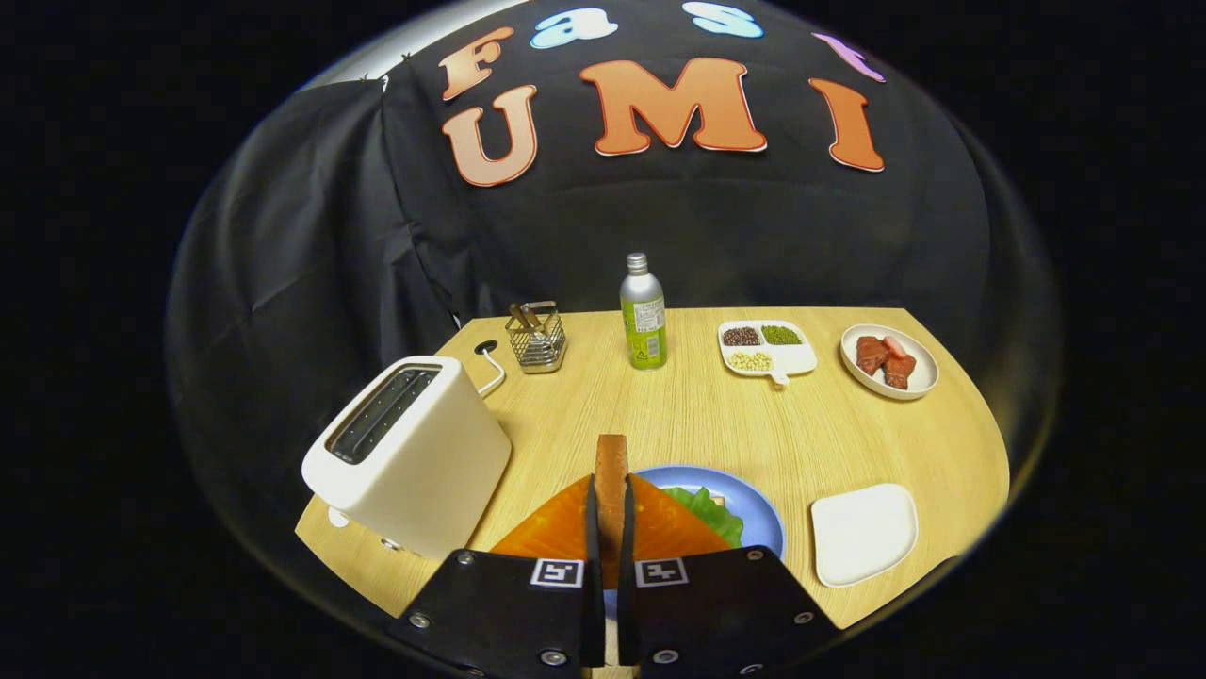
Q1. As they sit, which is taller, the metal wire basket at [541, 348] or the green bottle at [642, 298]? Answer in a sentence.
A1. The one that's taller is the green bottle.

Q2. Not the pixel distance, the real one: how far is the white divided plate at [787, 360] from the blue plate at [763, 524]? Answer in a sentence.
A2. The distance from the white divided plate at [787, 360] to the blue plate at [763, 524] is 31.7 centimetres.

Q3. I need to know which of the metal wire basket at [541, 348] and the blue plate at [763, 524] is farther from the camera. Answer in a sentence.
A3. Comparing the blue plate at [763, 524] and the metal wire basket at [541, 348], the more distant object is the metal wire basket.

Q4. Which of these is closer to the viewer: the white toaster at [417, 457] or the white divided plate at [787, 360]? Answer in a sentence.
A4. The white toaster at [417, 457] and the white divided plate at [787, 360] differ in depth, and the closer of them is the white toaster.

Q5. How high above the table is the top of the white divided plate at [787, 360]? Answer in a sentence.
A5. Measured up from the table, the highest point of the white divided plate at [787, 360] is at 1.9 centimetres.

